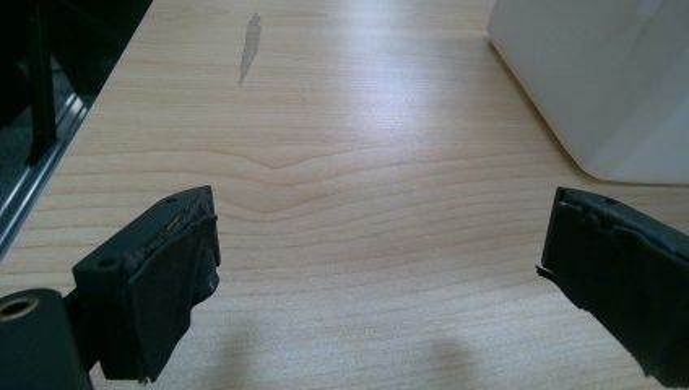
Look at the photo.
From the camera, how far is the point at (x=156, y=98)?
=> 18.6cm
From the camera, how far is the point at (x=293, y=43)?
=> 24.2cm
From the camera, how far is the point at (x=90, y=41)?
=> 97.3cm
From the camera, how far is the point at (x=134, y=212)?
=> 13.8cm
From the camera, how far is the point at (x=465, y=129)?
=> 19.9cm
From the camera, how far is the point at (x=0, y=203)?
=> 76.2cm
